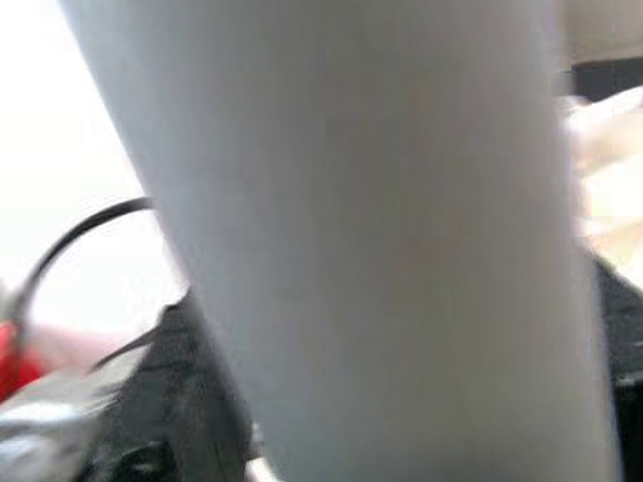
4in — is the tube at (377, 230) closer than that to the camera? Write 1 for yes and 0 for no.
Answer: 1
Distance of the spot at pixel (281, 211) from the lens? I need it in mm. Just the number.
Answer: 47
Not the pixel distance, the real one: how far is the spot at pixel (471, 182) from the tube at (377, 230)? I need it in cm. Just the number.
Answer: 0.9
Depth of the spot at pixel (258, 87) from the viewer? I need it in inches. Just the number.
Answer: 1.6
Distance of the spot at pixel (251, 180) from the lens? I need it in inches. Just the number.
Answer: 1.8
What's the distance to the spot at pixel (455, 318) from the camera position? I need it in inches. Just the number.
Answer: 2.0
